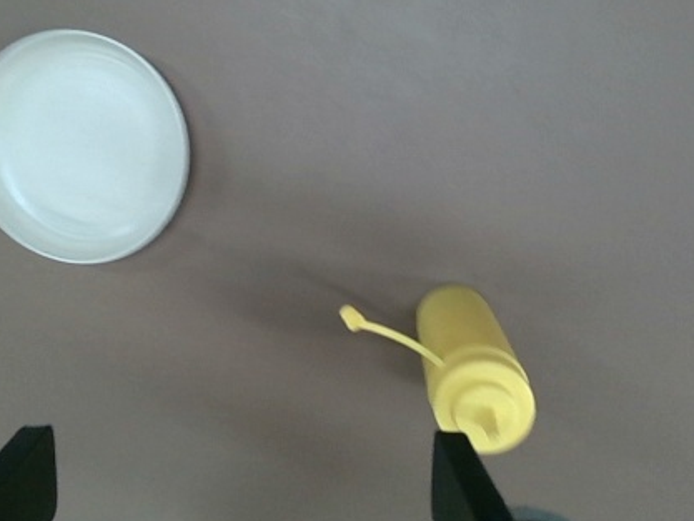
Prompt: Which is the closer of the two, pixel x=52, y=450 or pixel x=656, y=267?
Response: pixel x=52, y=450

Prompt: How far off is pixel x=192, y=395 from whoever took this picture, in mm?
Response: 603

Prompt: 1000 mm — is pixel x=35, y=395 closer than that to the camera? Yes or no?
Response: Yes

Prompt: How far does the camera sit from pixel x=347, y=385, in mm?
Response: 594

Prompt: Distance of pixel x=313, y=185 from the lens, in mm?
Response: 548

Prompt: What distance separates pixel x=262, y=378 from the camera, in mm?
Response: 596

